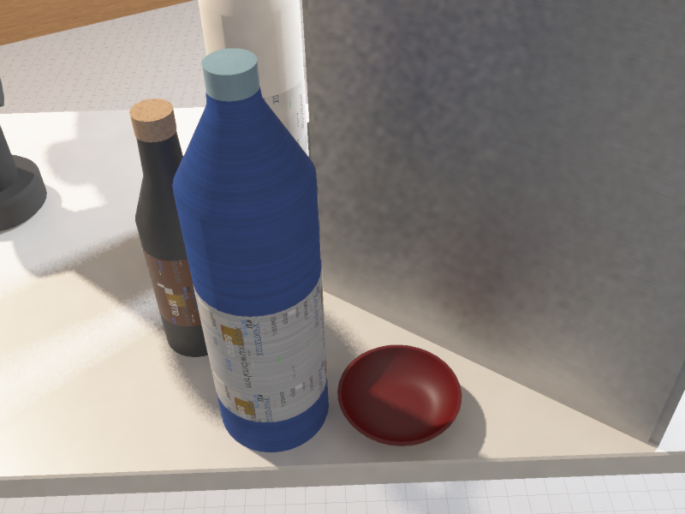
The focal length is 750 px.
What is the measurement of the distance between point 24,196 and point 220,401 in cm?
35.9

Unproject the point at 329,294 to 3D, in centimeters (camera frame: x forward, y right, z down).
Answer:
(71.4, -1.3, 3.5)

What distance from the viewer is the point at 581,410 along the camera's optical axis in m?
0.608

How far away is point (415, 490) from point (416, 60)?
3.716ft

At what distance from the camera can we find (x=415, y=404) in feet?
2.014

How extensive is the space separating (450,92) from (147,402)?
351 mm

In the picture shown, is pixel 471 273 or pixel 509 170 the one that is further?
pixel 471 273

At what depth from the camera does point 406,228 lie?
1.973ft

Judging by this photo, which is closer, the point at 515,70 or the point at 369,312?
the point at 515,70

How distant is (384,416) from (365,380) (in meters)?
0.036

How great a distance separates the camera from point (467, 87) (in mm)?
490

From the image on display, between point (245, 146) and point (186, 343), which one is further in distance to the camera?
point (186, 343)

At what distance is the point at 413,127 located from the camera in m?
0.536

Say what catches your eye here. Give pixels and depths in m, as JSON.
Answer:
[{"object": "bottle", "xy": [254, 259], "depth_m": 0.451}, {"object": "bowl", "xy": [399, 395], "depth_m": 0.621}]

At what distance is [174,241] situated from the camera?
0.570 m

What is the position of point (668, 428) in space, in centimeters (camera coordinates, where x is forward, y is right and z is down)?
(59.7, 25.8, 13.6)

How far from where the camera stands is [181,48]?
2831mm

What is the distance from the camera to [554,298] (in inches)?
21.82
